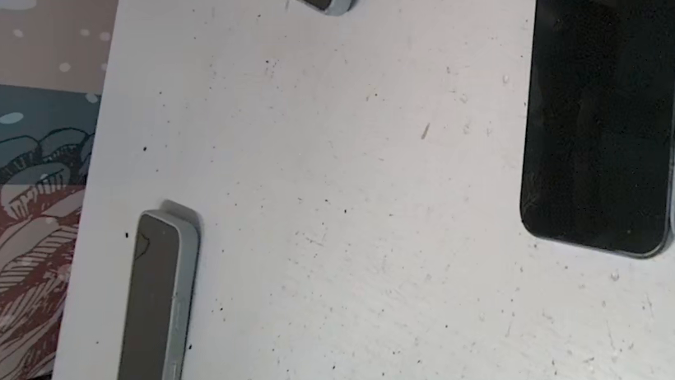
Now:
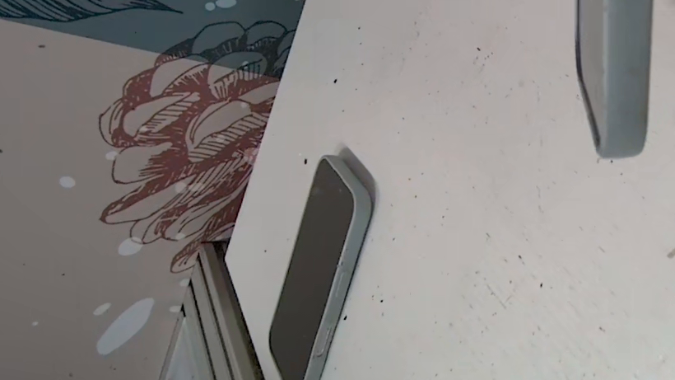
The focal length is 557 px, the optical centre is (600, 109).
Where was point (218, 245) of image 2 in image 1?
[41, 378]
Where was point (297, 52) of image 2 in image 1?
[100, 140]
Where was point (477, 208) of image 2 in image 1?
[287, 183]
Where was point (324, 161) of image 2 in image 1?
[145, 216]
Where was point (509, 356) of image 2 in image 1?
[332, 279]
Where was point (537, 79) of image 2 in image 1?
[315, 62]
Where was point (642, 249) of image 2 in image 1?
[405, 142]
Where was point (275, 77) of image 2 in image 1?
[81, 183]
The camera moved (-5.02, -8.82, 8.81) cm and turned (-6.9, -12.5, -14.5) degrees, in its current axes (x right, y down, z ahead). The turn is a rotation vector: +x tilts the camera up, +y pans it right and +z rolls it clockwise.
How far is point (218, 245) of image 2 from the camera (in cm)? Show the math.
Match in image 1: (41, 378)
Lens distortion: small, but non-square pixels can throw off triangulation
Depth: about 59.0 cm
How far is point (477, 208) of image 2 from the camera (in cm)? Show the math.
Match in image 1: (287, 183)
Lens distortion: small
Without the rotation = (287, 183) rotated by (6.9, 12.5, 14.5) degrees = (431, 54)
Parallax in y = 54 - 208 = -154 px
Pixels from centre = 54 - 109 = -55 px
Depth = (focal length * move down - pixels from centre * move ahead) / parallax = (557 * (-8.82) - (-55) * 8.81) / (-154) = (-4912.74 - (-484.55)) / (-154) = -4428.19 / (-154) = 28.8 cm
